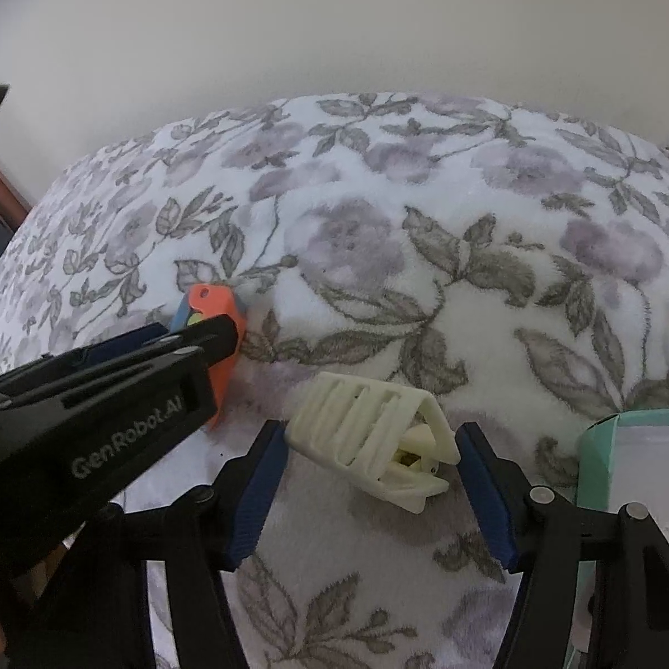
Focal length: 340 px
Q1. Judging by the image, how wide do you think the white clip is?
a: 17.6 cm
b: 5.7 cm
c: 3.3 cm
d: 10.0 cm
A1. c: 3.3 cm

